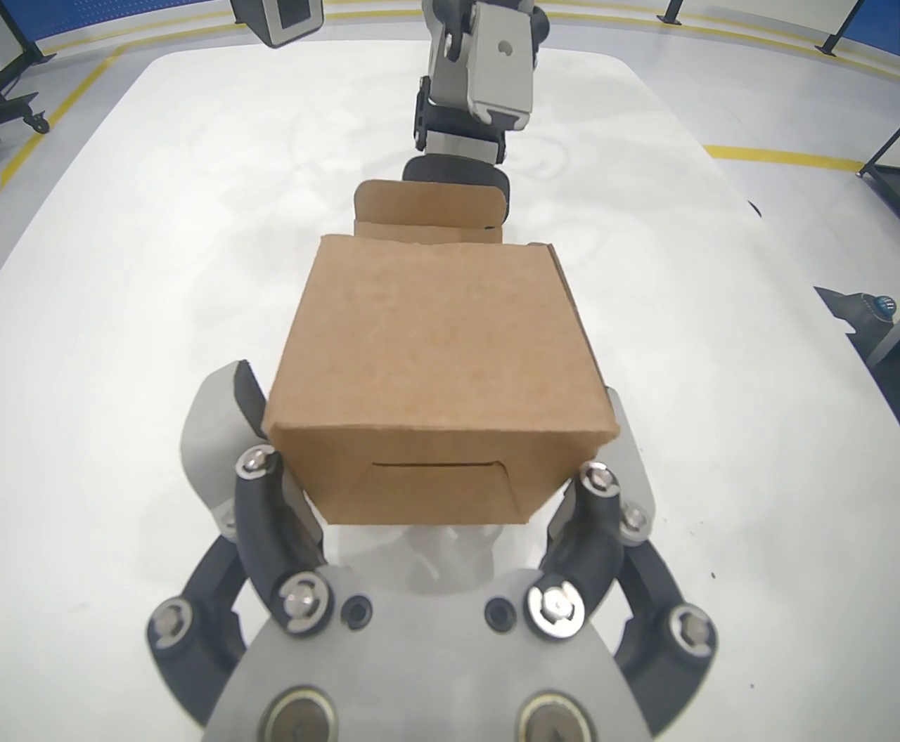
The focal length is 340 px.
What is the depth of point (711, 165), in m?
0.299
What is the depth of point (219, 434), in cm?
8.4
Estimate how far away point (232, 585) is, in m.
0.081
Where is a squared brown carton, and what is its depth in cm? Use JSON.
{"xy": [439, 387], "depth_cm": 8.5}
